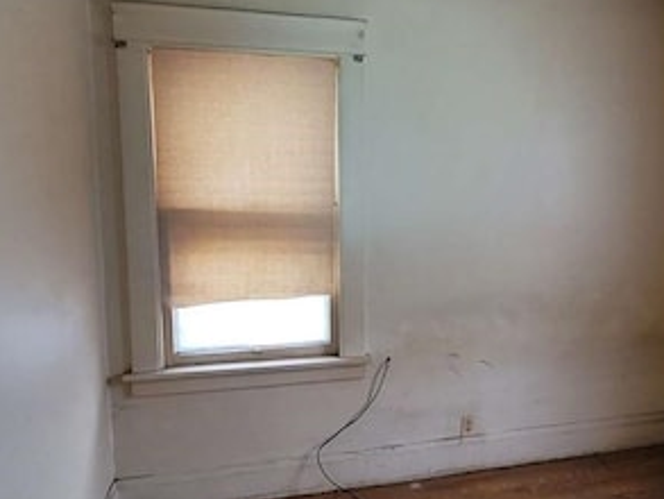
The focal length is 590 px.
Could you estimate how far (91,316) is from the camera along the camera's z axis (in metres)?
2.32

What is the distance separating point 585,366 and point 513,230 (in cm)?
80

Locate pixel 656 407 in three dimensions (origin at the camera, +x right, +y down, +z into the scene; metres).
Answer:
(1.68, 0.82, 2.84)

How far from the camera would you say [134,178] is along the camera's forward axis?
2400mm

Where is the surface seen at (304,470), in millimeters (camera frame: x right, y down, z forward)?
(-95, 961, 2667)

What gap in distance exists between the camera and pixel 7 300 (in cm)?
162

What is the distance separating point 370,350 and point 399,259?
420 millimetres

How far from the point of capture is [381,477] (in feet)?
8.87

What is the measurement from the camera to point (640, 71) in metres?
2.58

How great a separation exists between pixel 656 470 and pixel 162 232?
8.09 feet

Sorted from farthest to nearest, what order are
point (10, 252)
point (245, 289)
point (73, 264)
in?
point (245, 289) > point (73, 264) > point (10, 252)

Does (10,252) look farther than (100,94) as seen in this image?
No

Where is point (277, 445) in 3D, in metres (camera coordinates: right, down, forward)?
(-0.21, 0.84, 2.64)

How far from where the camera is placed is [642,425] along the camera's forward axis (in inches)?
112

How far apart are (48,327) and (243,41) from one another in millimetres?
1221

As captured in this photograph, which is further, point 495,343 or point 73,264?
point 495,343

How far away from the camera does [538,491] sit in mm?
2545

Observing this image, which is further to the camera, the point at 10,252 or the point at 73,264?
the point at 73,264

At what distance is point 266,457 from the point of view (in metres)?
2.64

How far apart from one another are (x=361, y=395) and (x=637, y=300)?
56.7 inches

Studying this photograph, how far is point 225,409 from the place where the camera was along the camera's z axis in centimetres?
259

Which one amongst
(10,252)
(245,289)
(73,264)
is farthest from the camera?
(245,289)

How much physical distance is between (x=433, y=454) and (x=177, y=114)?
6.06ft
